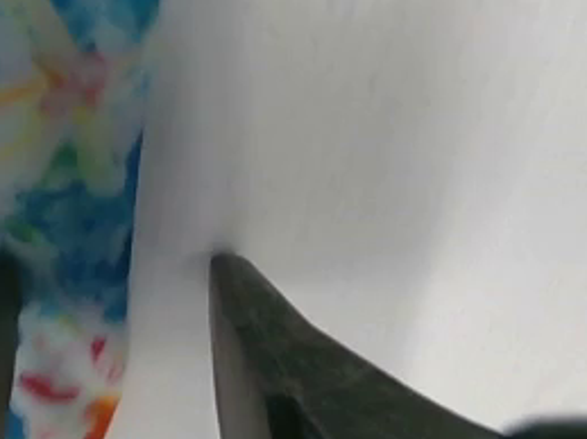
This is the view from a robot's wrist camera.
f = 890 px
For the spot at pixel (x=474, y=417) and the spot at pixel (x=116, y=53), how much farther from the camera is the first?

6.3 cm

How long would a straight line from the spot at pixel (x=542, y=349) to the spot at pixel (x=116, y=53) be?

9.8 cm

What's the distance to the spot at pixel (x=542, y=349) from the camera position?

17.1 cm

